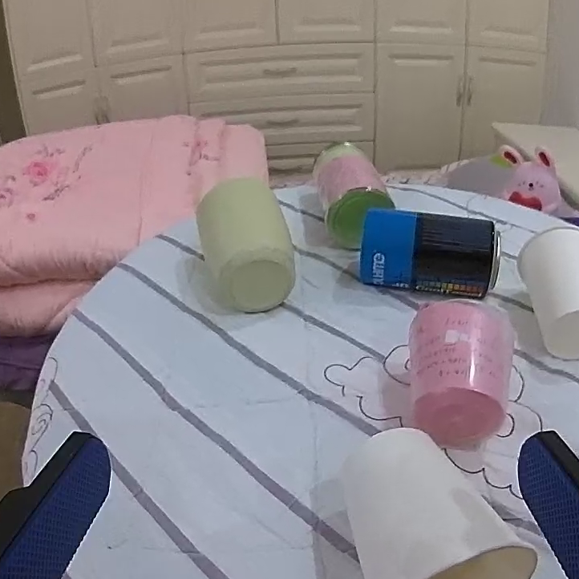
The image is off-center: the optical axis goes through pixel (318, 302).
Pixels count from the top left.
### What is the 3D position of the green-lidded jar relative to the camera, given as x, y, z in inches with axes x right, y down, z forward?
(1.4, -3.6, 17.2)

